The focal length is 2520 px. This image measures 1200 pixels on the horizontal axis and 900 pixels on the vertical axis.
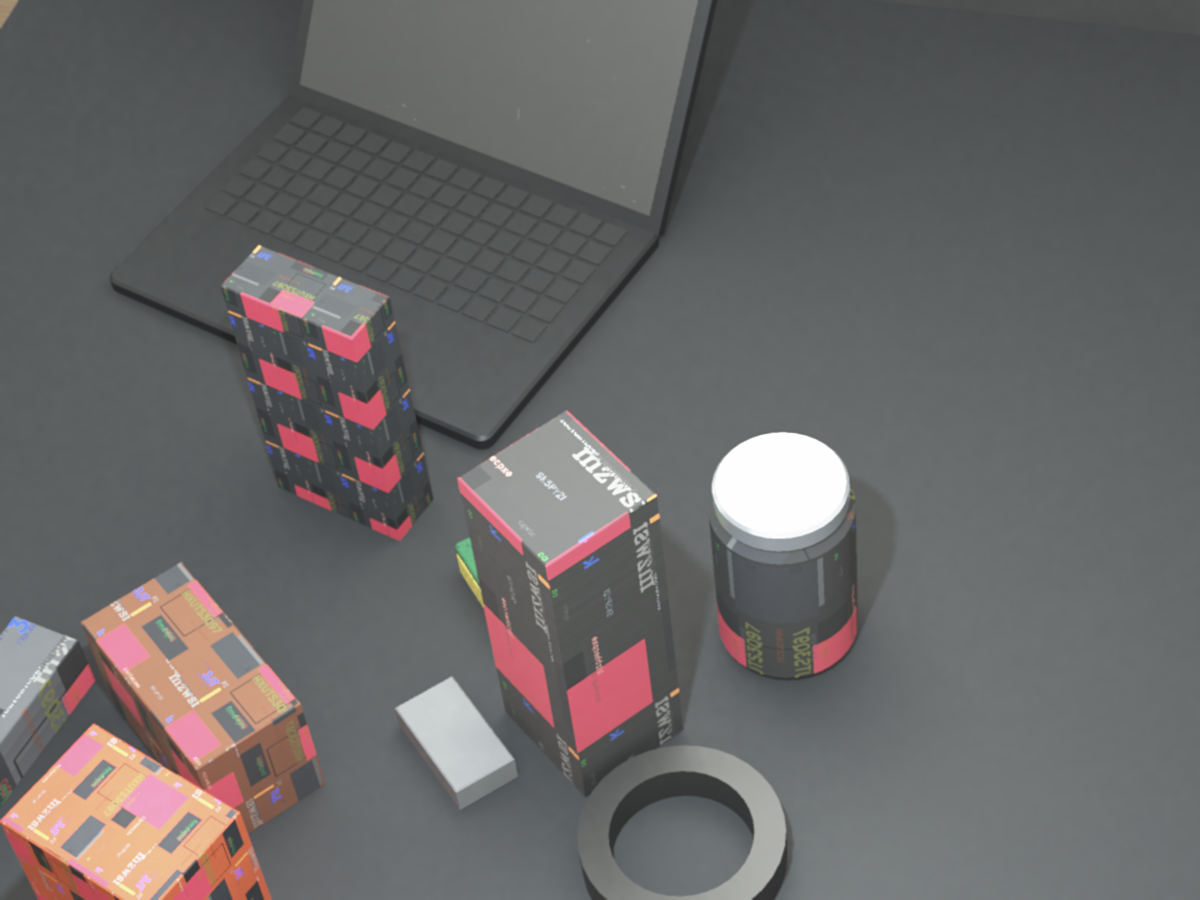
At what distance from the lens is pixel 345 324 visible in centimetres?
136.1

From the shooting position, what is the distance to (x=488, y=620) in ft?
4.369

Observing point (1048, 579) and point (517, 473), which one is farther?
point (1048, 579)

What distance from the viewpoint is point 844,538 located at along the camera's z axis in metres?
1.322

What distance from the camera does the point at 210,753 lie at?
4.276ft

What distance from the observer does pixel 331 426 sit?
1432mm

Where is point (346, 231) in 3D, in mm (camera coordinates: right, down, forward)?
(-165, -142, 1643)

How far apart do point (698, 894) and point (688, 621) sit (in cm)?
19.3

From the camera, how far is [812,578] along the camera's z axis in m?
1.326

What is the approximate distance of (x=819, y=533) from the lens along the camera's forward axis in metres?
1.306

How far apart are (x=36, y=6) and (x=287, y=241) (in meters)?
0.349

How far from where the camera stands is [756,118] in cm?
169.8

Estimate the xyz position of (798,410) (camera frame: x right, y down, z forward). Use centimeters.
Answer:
(12.0, -2.4, 152.4)

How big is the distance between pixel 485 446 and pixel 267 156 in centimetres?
30.5

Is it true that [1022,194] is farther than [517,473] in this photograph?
Yes

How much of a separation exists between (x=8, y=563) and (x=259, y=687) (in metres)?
0.251

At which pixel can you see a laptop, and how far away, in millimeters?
(454, 183), 1664 millimeters

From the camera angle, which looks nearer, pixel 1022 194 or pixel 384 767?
pixel 384 767
